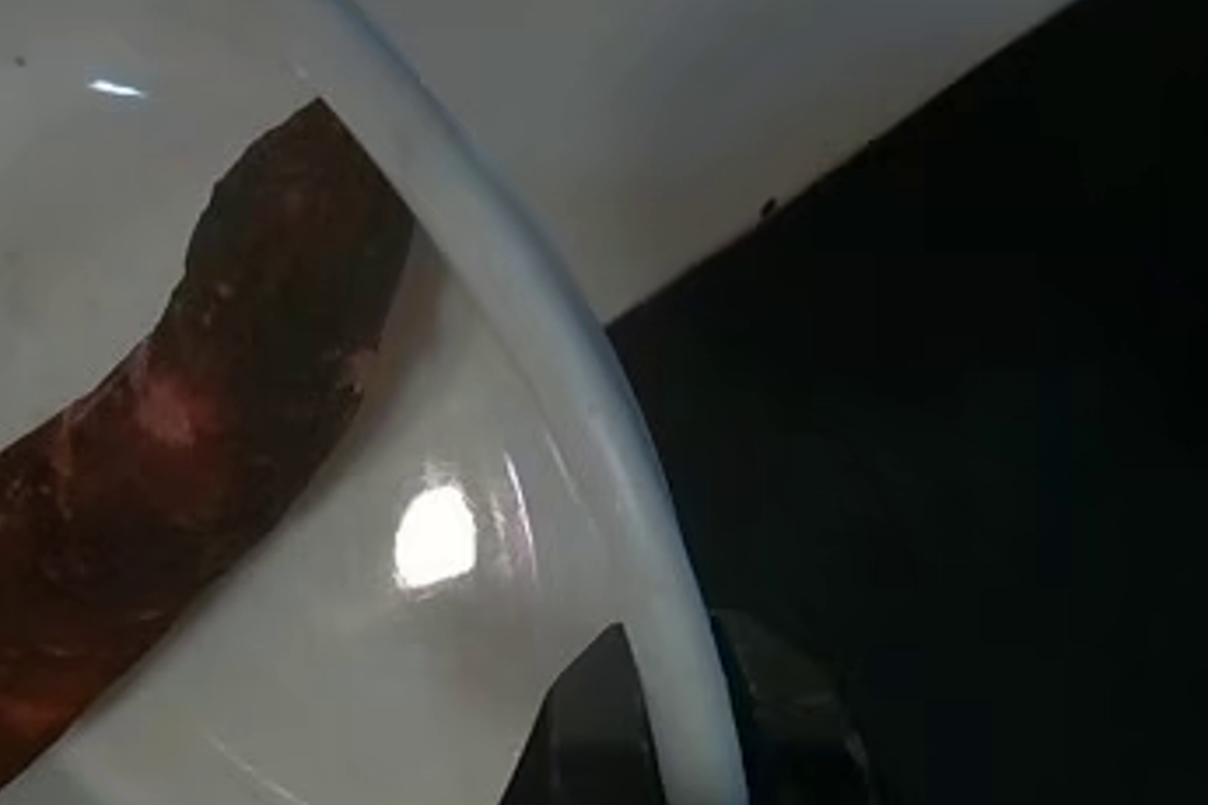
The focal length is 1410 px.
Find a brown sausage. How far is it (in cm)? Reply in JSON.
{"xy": [85, 533], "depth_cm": 12.7}
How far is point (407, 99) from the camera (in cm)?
6.9
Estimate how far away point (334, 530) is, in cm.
13.2
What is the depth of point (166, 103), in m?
0.117
